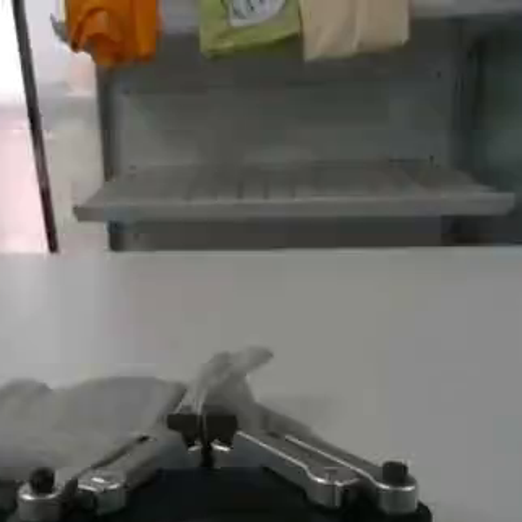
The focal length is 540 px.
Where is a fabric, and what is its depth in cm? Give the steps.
Position in the image: (352, 28)
Edge pixels: (302, 29), (409, 29)
Apparent span = 409 - 302 = 107 px
Real span ≈ 19.1 cm
Distance from the camera = focal length · real span / apparent span = 540 · 19.1 / 107 = 96.4 cm
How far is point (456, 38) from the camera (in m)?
1.264
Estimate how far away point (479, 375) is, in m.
0.339
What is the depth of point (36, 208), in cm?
182.1
